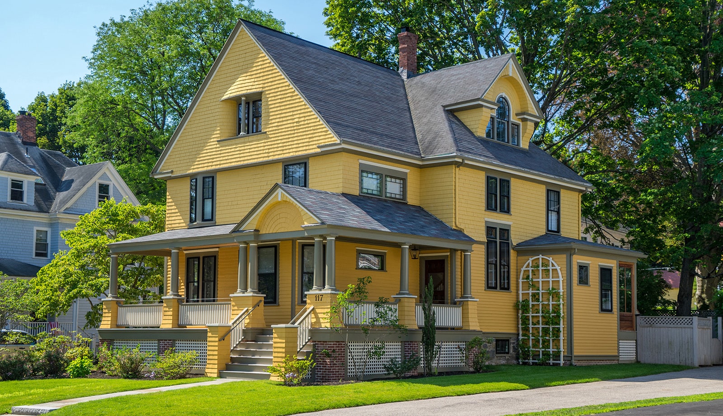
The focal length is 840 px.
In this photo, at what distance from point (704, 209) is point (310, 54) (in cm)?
1725

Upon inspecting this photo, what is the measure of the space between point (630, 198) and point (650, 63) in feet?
23.4

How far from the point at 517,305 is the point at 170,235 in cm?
1212

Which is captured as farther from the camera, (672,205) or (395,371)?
(672,205)

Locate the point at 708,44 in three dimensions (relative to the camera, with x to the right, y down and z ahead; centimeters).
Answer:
(1472, -695, 3559)

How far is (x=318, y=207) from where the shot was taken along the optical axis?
75.3 feet

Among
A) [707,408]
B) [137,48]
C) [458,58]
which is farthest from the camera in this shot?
[137,48]

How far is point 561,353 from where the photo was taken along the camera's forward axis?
28.0 m

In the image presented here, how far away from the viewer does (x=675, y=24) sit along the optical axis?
115ft

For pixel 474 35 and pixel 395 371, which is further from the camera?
pixel 474 35

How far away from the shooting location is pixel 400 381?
68.7 ft

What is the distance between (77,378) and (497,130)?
1652 cm

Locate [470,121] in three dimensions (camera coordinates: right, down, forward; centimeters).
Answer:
(383, -303, 2956)

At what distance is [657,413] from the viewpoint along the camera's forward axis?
14.9 meters

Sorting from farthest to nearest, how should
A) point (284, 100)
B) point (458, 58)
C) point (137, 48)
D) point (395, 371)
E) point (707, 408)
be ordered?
point (137, 48)
point (458, 58)
point (284, 100)
point (395, 371)
point (707, 408)

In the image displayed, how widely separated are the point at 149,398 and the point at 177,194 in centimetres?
1360

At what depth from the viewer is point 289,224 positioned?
2355 centimetres

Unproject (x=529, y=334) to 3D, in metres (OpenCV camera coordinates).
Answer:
(5.75, 4.33, 28.77)

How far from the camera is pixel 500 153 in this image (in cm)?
2961

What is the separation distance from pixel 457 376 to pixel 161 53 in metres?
31.1

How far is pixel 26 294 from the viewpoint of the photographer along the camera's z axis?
34375 mm

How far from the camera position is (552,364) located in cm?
2820
